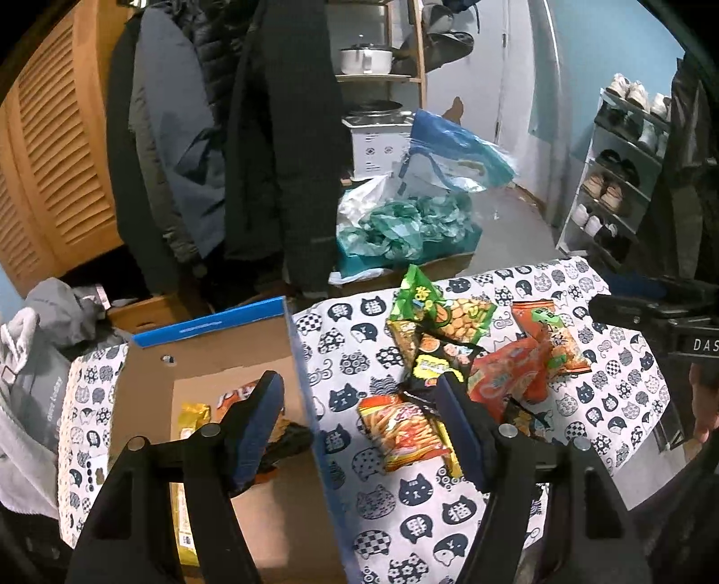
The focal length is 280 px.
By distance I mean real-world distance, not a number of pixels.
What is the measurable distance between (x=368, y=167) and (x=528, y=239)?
98.6cm

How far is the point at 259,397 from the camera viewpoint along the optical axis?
8.9 centimetres

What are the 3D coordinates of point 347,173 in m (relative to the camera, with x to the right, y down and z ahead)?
(-0.030, -0.370, 0.725)

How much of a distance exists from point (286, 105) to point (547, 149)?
1651 millimetres

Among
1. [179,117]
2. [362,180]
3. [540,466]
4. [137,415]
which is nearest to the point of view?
[540,466]

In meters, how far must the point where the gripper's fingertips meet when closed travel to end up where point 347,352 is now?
0.23

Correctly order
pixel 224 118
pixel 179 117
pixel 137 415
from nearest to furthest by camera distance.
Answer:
1. pixel 137 415
2. pixel 179 117
3. pixel 224 118

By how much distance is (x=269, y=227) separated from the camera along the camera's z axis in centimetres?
58.8

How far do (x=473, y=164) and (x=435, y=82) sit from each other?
1.23 metres

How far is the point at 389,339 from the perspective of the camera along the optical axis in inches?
15.27

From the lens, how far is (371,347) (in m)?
0.38

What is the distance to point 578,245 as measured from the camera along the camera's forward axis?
39.87 inches

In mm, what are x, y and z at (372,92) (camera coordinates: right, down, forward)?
(53, -754, 775)

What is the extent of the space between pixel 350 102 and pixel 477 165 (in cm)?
55.5

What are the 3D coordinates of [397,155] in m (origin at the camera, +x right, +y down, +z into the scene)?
(0.114, -0.420, 0.697)

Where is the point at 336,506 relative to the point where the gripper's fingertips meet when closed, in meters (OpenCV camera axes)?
(-0.019, 0.151, 0.072)

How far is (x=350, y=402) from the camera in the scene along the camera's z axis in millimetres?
312

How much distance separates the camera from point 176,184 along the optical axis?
0.41 metres

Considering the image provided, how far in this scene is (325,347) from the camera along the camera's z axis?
369mm

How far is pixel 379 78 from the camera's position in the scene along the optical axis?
21.96 inches

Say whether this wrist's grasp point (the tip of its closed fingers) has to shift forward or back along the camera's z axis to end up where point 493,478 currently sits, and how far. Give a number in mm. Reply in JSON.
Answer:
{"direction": "back", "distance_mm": 75}

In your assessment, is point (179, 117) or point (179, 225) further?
point (179, 225)

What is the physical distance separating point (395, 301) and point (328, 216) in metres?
0.20

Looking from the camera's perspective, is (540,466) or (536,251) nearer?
(540,466)

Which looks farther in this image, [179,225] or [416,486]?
[179,225]

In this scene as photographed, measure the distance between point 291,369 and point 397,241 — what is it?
0.952ft

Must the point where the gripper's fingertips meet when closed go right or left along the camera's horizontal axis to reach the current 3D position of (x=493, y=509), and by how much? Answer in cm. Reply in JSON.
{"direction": "right", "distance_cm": 3.0}
